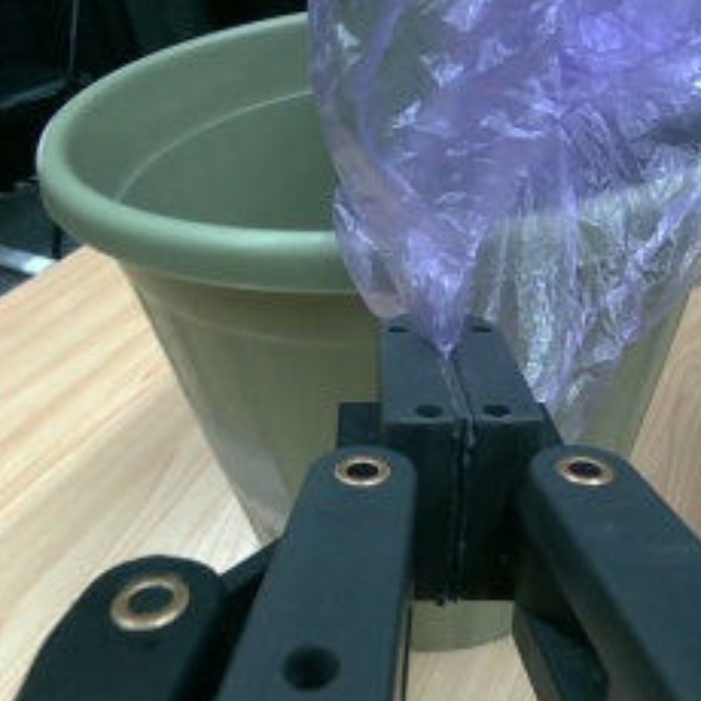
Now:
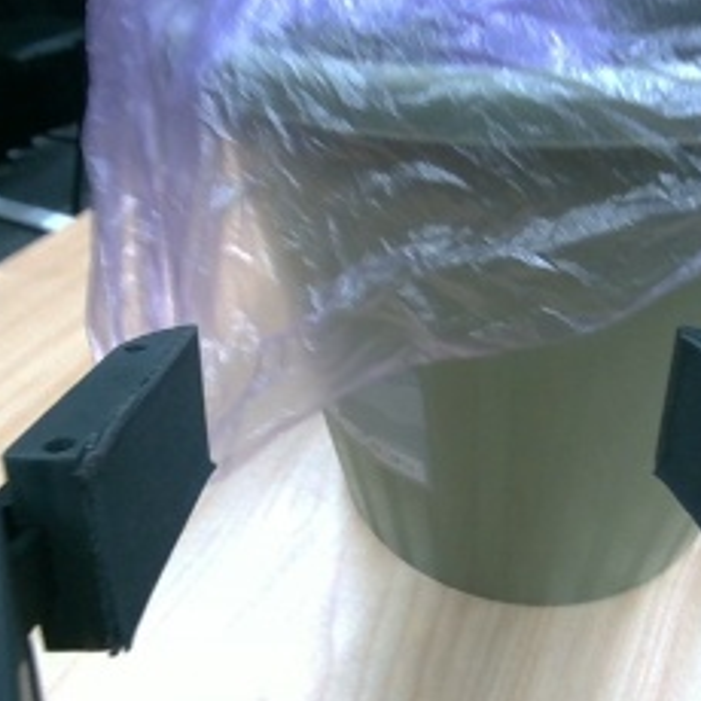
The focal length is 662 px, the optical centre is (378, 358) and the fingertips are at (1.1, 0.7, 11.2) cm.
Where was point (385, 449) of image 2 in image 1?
[266, 513]
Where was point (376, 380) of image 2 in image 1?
[241, 453]
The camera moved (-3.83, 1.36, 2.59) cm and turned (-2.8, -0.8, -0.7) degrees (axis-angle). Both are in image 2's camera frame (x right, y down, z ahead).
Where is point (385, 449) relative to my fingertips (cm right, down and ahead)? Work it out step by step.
Match in image 1: (266, 513)
Lens distortion: small
With the camera's turn undone = (266, 513) rotated by (2.8, 0.8, 0.7) degrees = (275, 478)
Parallax in x = 275 - 385 = -110 px
Pixels from centre = 275 - 378 = -103 px
Depth = (focal length * move right - pixels from centre * move ahead) / parallax = (662 * (-3.83) - (-103) * 2.59) / (-110) = (-2535.46 - (-266.77)) / (-110) = -2268.69 / (-110) = 20.6 cm
Right of the camera = (x - centre x) * depth / focal length = (385 - 378) * 20.6 / 662 = 0.2 cm
Down from the camera = (y - centre y) * depth / focal length = (449 - 358) * 20.6 / 662 = 2.8 cm
From the fingertips = (right, down, depth) - fingertips = (0.2, 2.8, 20.6) - (1.1, 0.7, 11.2) = (-0.9, 2.1, 9.4) cm
Is that point where the fingertips would close? no
